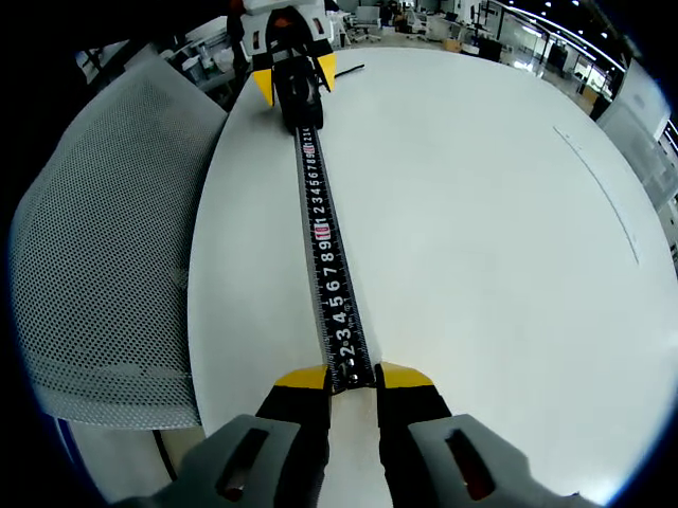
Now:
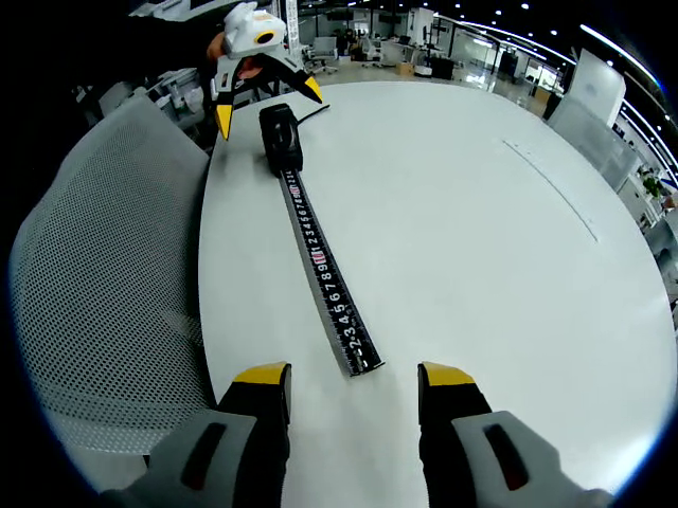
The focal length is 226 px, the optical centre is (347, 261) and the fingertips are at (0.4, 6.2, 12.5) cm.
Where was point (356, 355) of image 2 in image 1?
[345, 367]
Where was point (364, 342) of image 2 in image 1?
[359, 351]
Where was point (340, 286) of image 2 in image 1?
[342, 272]
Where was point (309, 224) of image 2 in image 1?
[319, 190]
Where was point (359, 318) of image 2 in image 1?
[358, 318]
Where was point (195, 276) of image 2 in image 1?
[190, 239]
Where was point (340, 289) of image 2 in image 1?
[341, 276]
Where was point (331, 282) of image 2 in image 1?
[331, 265]
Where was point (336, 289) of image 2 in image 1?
[336, 275]
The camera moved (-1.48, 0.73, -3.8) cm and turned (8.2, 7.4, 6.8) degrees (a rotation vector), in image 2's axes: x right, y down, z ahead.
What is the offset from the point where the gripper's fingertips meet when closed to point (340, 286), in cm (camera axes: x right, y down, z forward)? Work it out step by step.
Same point in image 1: (342, 272)
Lens distortion: small
Without the rotation = (342, 272) rotated by (-8.2, -7.4, -6.8) degrees = (316, 307)
Parallax in x = 316 - 340 = -24 px
Pixels from centre = 316 - 347 = -31 px
Depth = (focal length · move right - pixels from centre · move ahead) / parallax = (226 · (-1.48) - (-31) · (-3.8)) / (-24) = (-334.48 - 117.8) / (-24) = -452.28 / (-24) = 18.8 cm
Right of the camera = (x - centre x) · depth / focal length = (340 - 347) · 18.8 / 226 = -0.6 cm
Down from the camera = (y - centre y) · depth / focal length = (286 - 261) · 18.8 / 226 = 2.1 cm
Offset = (right, down, depth) - fingertips = (-0.6, 2.1, 18.8) - (0.4, 6.2, 12.5) = (-1.0, -4.1, 6.3) cm
Between the fingers? no
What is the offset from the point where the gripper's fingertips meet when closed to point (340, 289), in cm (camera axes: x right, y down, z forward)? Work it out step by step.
Same point in image 1: (341, 276)
Lens distortion: small
Without the rotation = (341, 276) rotated by (-8.2, -7.4, -6.8) degrees = (315, 312)
Parallax in x = 315 - 340 = -25 px
Pixels from centre = 315 - 347 = -32 px
Depth = (focal length · move right - pixels from centre · move ahead) / parallax = (226 · (-1.48) - (-32) · (-3.8)) / (-25) = (-334.48 - 121.6) / (-25) = -456.08 / (-25) = 18.2 cm
Right of the camera = (x - centre x) · depth / focal length = (340 - 347) · 18.2 / 226 = -0.6 cm
Down from the camera = (y - centre y) · depth / focal length = (289 - 261) · 18.2 / 226 = 2.3 cm
Offset = (right, down, depth) - fingertips = (-0.6, 2.3, 18.2) - (0.4, 6.2, 12.5) = (-1.0, -3.9, 5.7) cm
Between the fingers? no
